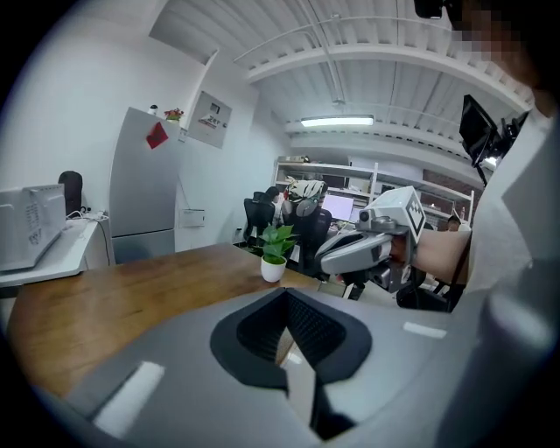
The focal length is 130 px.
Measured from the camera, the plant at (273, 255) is 0.49 meters away.
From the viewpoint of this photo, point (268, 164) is 2.55 meters away.
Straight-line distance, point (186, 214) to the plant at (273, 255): 1.34 meters.
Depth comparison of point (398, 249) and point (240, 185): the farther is point (240, 185).
